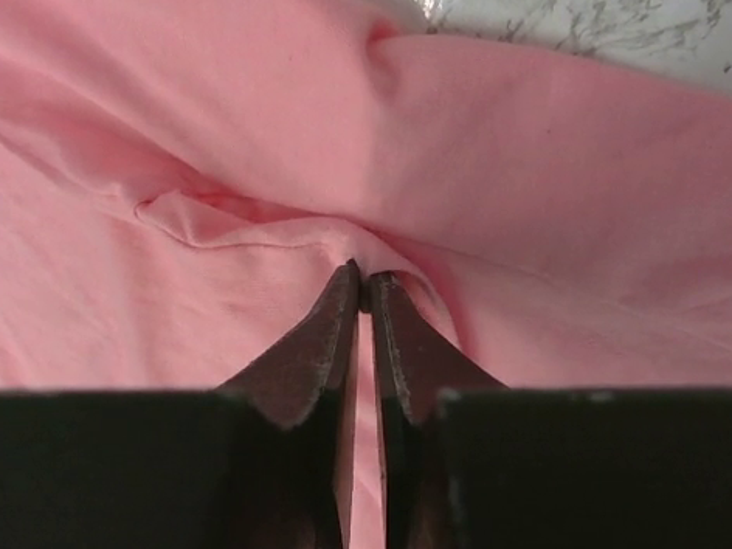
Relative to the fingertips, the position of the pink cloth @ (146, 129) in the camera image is higher.
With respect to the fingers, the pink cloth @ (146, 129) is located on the left.
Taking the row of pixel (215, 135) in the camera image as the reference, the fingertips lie below it.
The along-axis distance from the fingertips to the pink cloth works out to 0.048 m.
